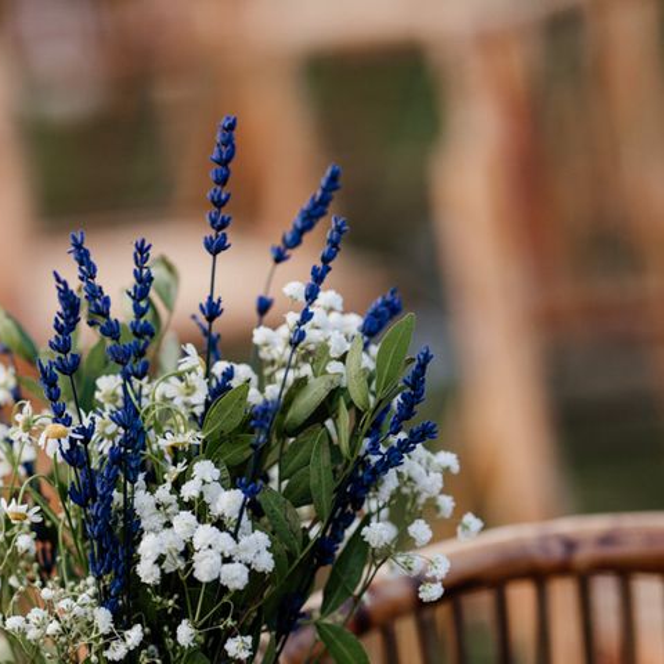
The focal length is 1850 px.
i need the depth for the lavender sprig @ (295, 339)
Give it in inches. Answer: The camera is 29.6 inches from the lavender sprig @ (295, 339).
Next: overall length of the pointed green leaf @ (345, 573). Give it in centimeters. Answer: Roughly 4.1 centimeters.
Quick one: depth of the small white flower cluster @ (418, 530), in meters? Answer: Approximately 0.743 meters.
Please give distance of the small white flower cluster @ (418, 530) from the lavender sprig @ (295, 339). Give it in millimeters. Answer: 91 millimeters
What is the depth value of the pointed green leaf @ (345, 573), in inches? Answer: It's about 30.8 inches away.
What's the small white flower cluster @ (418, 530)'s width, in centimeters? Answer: It measures about 4.7 centimeters.
